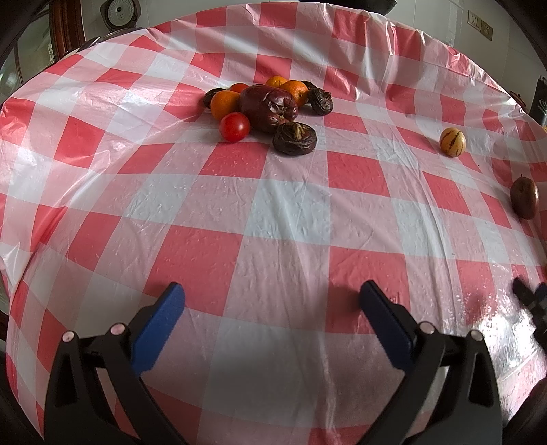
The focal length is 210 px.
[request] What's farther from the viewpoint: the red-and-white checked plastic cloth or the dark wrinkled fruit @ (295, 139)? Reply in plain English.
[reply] Ranking the red-and-white checked plastic cloth and the dark wrinkled fruit @ (295, 139) by depth, the farther comes out as the dark wrinkled fruit.
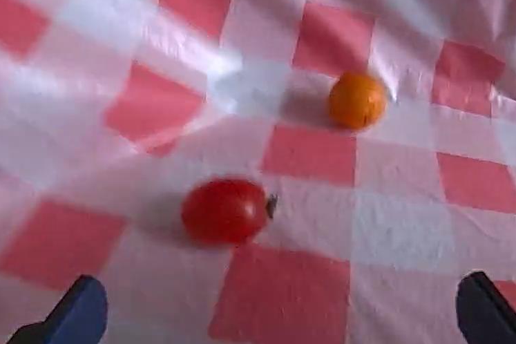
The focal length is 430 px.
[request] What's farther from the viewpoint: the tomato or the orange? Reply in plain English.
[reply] Ranking the tomato and the orange by depth, the farther comes out as the orange.
